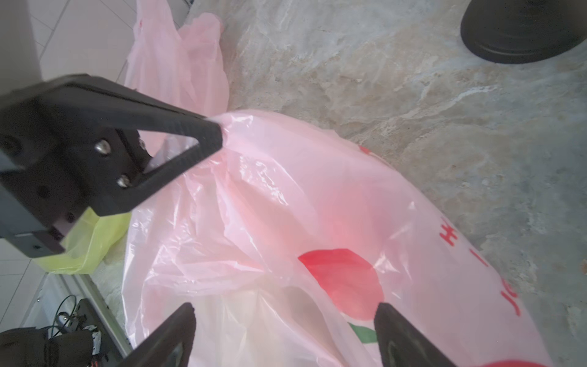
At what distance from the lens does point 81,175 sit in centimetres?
12.7

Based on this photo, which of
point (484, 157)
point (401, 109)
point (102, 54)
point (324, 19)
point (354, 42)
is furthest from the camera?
point (102, 54)

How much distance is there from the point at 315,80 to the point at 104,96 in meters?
0.29

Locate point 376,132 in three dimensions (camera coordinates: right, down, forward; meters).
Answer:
(0.123, -0.073, 0.276)

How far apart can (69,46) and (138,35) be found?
32.1 centimetres

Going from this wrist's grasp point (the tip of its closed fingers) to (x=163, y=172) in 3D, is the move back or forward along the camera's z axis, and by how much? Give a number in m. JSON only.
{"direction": "forward", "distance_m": 0.040}

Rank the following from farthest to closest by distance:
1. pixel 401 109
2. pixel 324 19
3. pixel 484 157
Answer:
1. pixel 324 19
2. pixel 401 109
3. pixel 484 157

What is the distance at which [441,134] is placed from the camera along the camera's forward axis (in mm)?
243

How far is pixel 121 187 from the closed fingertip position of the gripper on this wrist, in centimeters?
12.8

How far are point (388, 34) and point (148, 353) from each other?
1.318 ft

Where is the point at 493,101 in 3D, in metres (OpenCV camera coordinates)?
(0.232, -0.093, 0.229)

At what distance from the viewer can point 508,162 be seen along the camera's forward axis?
0.21 meters

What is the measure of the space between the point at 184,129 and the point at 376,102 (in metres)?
0.26

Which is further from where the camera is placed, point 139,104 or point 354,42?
point 354,42

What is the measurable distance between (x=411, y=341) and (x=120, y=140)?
0.587 ft

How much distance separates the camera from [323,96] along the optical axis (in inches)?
12.83

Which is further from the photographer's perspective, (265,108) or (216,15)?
(216,15)

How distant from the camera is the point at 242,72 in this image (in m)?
0.42

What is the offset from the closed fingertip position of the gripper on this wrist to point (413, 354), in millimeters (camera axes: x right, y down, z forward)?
(41, -1, -28)

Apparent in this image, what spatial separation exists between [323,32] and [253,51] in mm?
146

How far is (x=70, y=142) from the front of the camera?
0.379 ft

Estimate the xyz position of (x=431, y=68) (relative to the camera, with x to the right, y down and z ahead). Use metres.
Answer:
(0.187, -0.148, 0.264)

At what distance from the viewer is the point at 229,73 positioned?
436 mm

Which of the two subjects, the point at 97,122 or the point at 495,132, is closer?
the point at 97,122

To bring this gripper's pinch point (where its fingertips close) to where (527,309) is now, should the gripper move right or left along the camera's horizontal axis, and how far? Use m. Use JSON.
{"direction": "right", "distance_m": 0.216}

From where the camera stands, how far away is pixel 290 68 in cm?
36.7

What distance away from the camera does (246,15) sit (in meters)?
0.45
